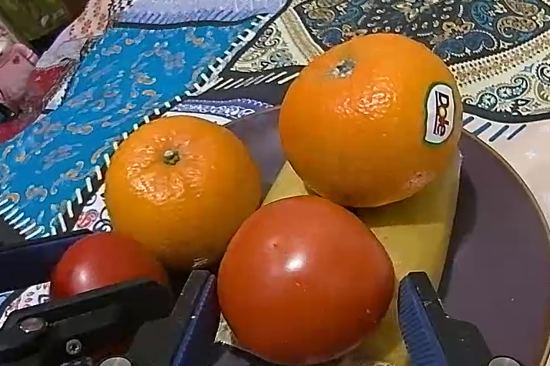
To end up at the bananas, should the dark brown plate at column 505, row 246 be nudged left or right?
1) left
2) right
1)
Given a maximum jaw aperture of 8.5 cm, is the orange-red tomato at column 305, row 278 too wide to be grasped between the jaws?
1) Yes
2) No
2)
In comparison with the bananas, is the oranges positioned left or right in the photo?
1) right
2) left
2)
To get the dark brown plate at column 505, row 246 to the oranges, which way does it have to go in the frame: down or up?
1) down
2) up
2)
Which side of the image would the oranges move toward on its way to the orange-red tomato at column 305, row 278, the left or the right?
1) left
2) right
2)
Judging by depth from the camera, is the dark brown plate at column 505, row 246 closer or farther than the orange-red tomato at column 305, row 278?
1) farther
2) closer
1)
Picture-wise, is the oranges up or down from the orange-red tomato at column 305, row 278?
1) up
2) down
1)
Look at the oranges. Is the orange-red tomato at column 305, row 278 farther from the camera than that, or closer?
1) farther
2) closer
2)
